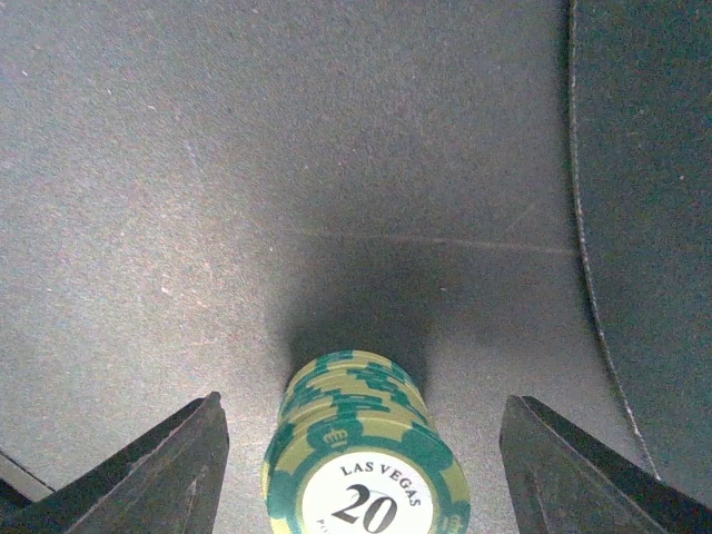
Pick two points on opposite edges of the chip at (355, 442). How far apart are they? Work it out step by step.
Physical span ≈ 3.4 cm
Edges: (270, 442), (444, 442)
Span in the image = 444 - 270 = 174 px
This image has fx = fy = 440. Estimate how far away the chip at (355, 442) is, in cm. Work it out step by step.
Depth = focal length × physical span / span in the image = 440 × 3.4 / 174 = 8.6 cm
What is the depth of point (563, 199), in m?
0.107
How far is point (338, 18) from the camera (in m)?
0.100
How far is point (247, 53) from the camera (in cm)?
10.3
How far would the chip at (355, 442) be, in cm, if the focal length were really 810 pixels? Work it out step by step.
Depth = focal length × physical span / span in the image = 810 × 3.4 / 174 = 15.8 cm
